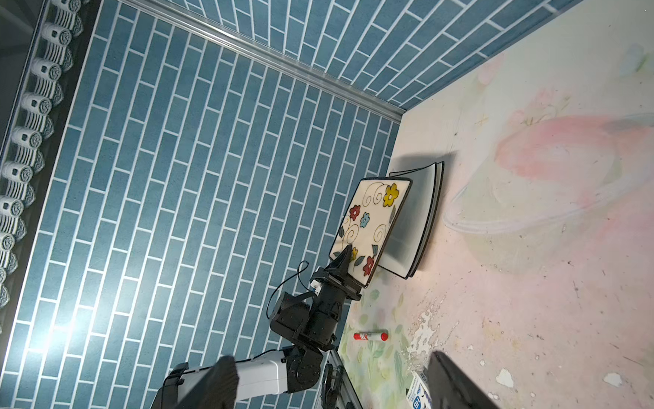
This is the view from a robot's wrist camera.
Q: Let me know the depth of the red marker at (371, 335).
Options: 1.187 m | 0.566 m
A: 0.566 m
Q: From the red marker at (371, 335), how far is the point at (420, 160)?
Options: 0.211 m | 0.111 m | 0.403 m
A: 0.403 m
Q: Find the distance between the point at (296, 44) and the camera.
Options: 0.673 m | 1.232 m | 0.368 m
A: 0.673 m
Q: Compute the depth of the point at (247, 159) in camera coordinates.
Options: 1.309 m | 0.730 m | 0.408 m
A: 0.730 m
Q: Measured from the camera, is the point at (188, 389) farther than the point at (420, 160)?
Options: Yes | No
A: No
